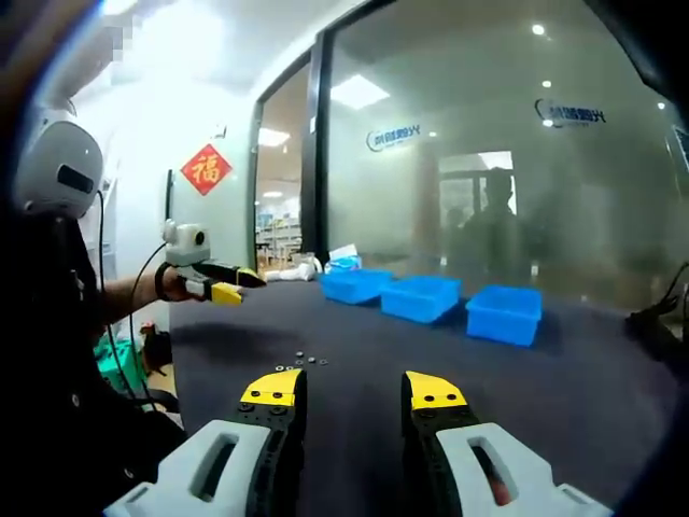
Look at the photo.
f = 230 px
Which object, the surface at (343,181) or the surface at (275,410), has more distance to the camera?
The farther one is the surface at (343,181).

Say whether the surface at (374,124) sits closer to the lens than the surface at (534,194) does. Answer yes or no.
No.

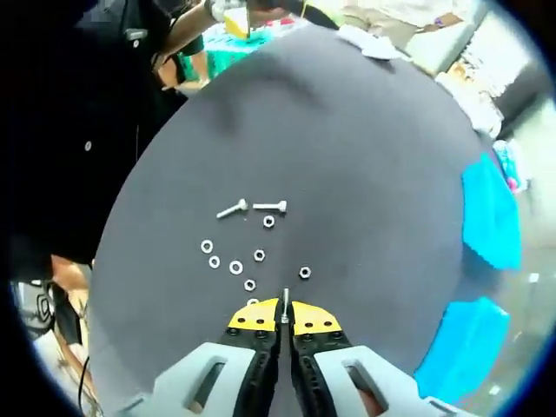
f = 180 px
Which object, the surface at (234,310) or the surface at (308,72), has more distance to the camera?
The farther one is the surface at (308,72).

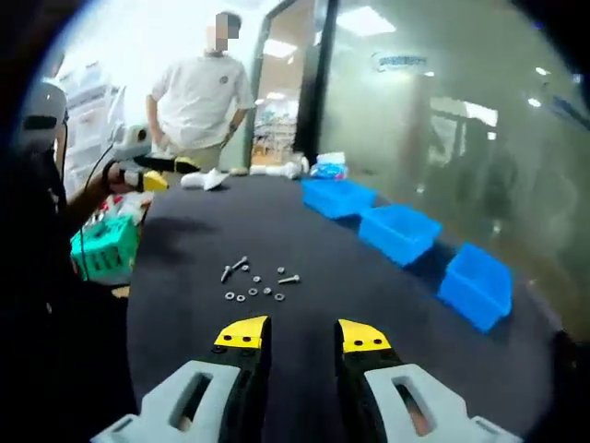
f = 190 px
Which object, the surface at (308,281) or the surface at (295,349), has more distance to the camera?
The farther one is the surface at (308,281).

